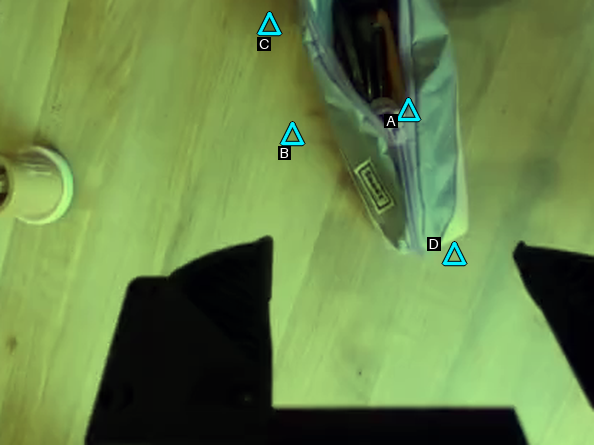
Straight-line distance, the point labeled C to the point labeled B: 4.1 inches.
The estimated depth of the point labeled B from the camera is 18.6 inches.
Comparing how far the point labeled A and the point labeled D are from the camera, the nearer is the point labeled A.
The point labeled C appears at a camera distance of 18.7 inches.
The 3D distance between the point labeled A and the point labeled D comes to 5.6 inches.
